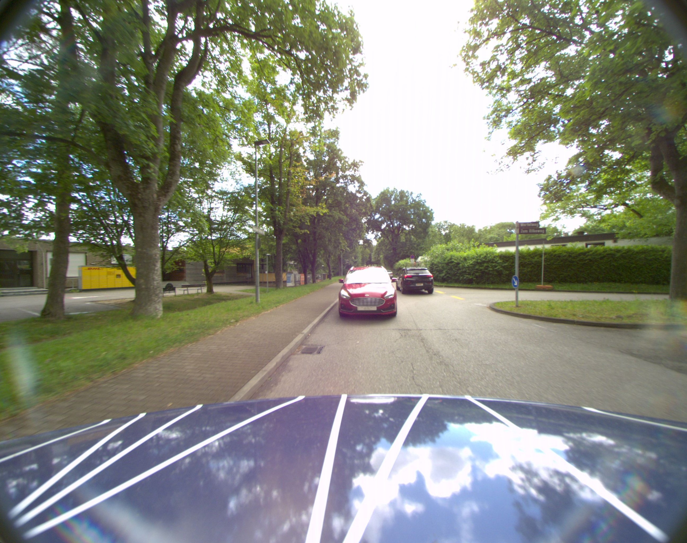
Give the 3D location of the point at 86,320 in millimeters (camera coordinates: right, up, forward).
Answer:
(-11074, -1996, 10317)

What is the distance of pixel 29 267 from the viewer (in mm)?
19312

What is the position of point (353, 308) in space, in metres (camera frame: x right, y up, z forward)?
(0.25, -0.96, 6.73)

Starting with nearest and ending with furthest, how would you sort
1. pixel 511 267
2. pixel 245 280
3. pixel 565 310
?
pixel 565 310 → pixel 511 267 → pixel 245 280

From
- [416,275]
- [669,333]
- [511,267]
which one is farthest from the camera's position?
[511,267]

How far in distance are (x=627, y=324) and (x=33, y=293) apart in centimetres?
3213

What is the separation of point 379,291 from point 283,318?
10.4 feet

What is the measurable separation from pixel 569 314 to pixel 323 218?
15.6m

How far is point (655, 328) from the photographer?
5837 mm

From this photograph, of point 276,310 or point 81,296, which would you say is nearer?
point 276,310

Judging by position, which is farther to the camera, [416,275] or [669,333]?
[416,275]

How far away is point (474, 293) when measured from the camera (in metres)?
14.7

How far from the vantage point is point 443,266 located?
20.6 m

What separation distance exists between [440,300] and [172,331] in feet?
36.0

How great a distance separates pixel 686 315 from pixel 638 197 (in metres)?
14.5

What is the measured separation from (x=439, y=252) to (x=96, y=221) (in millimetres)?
22422

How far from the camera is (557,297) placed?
41.4 feet

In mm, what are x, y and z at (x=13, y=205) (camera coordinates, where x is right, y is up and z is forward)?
(-13094, 2710, 9527)

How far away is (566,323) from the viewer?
648 cm

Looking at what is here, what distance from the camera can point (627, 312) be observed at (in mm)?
7093

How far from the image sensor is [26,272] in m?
19.1

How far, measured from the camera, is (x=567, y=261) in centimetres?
1535
